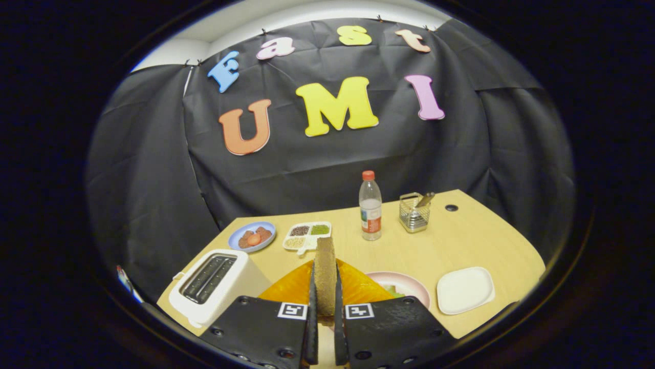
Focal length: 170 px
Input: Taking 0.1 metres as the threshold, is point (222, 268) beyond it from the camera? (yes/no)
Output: yes
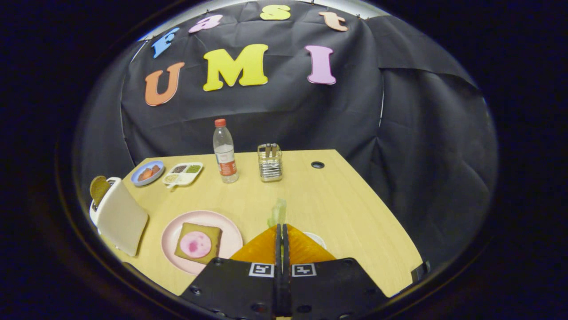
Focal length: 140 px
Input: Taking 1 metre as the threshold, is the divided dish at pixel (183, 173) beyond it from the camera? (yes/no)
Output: no
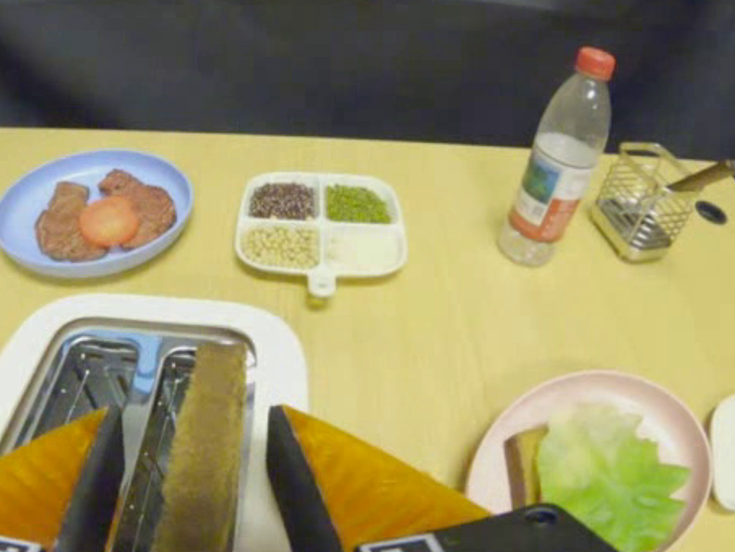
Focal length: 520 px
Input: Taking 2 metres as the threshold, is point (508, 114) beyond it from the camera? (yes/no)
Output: no
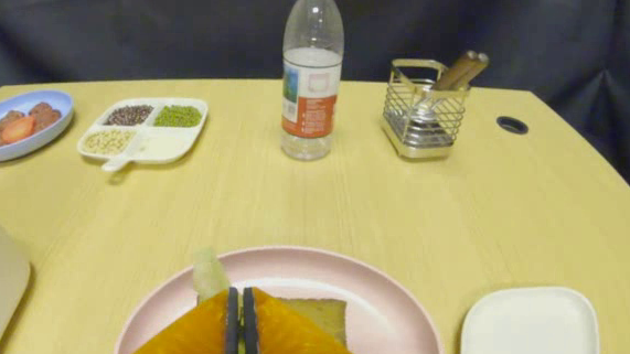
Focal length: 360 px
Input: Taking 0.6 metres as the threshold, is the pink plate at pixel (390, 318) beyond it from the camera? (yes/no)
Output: no
